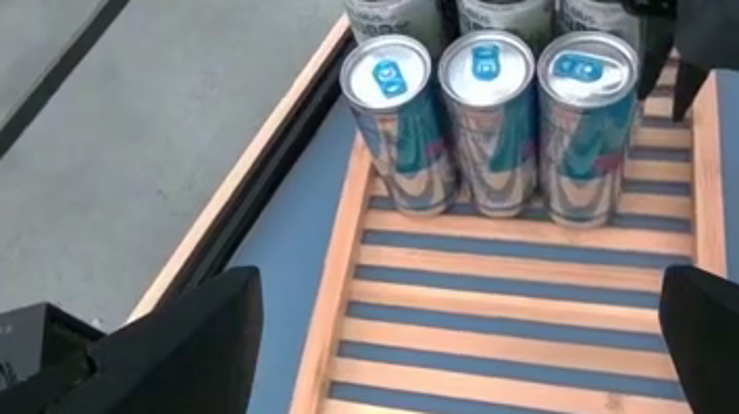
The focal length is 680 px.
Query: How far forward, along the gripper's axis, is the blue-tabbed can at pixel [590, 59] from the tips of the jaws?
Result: 25.8 centimetres
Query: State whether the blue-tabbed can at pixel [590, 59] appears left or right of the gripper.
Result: right
